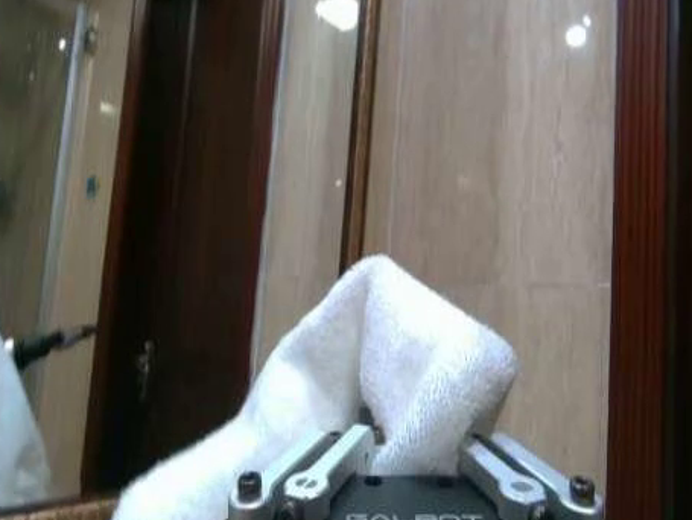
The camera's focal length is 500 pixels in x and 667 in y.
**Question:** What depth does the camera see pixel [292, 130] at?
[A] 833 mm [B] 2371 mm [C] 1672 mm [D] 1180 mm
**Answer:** D

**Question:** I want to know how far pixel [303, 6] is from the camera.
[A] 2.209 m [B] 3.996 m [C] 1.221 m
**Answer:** C

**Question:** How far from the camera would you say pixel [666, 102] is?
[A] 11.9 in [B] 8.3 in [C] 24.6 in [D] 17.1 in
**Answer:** C

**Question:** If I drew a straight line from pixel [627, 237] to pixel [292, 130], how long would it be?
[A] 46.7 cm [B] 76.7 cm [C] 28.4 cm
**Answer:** B

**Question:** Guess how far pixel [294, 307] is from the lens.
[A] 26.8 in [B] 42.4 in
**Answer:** B

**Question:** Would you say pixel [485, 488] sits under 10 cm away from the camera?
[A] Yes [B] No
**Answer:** B

